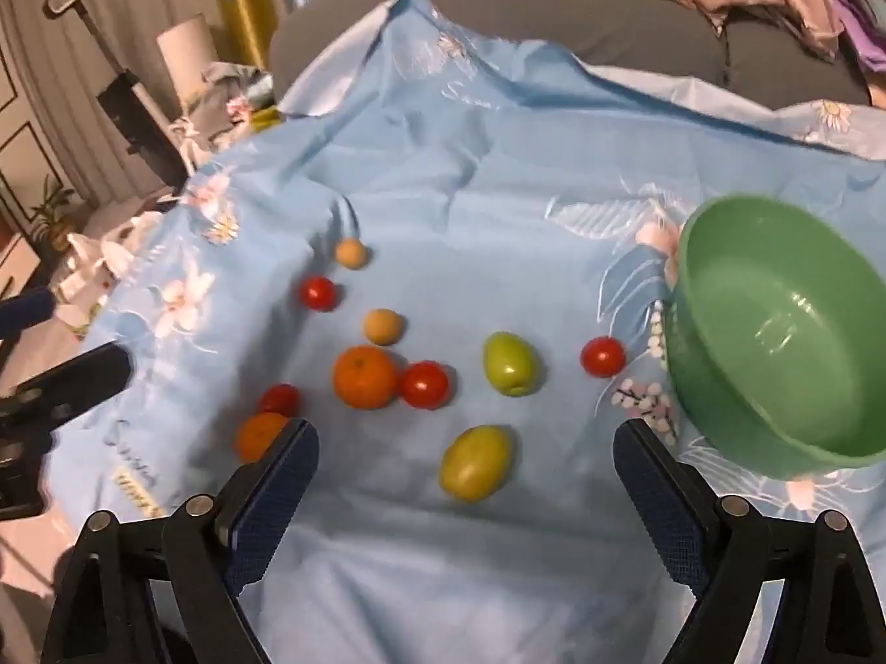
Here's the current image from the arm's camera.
How far does the blue flowered cloth @ (521, 189) lie from the point of view of this shot?
(a) 0.752 metres
(b) 3.265 metres
(c) 0.361 metres
(d) 1.567 metres
c
How wide is the fruit @ (365, 377) where the fingers would close on it?
(a) 0.043 metres
(b) 0.092 metres
(c) 0.196 metres
(d) 0.020 metres
a
